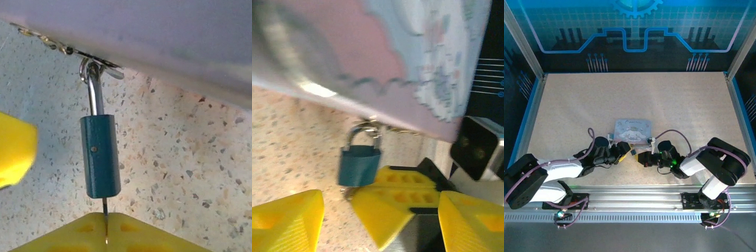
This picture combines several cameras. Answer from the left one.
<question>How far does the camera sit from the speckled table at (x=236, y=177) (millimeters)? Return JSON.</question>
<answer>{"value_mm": 97}</answer>
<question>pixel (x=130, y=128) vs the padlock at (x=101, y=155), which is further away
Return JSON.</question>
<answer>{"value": "pixel (x=130, y=128)"}</answer>
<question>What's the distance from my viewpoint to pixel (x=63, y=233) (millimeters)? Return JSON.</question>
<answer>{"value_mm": 76}</answer>
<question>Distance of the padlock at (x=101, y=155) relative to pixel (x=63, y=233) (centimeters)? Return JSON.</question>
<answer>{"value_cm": 2.3}</answer>
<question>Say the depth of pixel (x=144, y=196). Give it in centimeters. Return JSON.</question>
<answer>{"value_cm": 12.3}</answer>
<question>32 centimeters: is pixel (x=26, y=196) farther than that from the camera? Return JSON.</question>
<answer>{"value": false}</answer>
